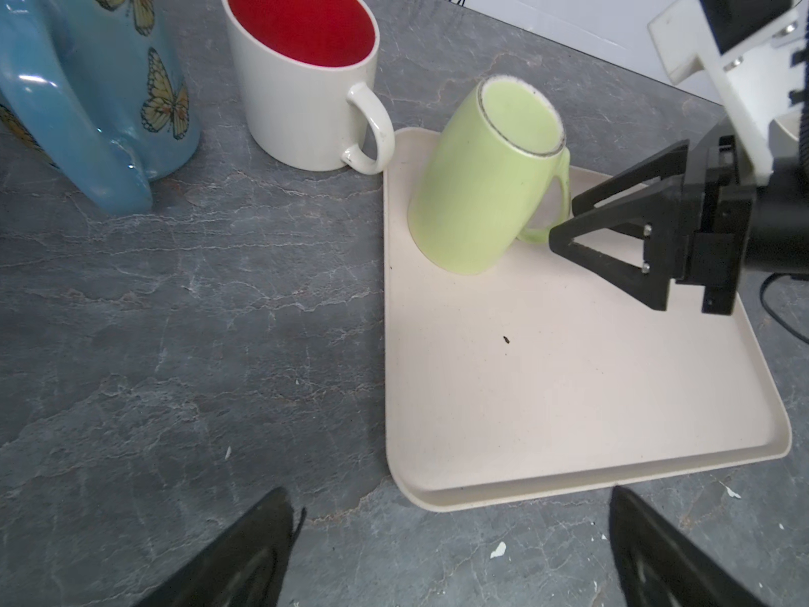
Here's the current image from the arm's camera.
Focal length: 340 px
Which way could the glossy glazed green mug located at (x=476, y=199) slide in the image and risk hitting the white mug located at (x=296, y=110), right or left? Left.
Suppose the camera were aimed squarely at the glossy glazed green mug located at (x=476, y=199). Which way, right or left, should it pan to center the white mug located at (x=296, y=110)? Left.
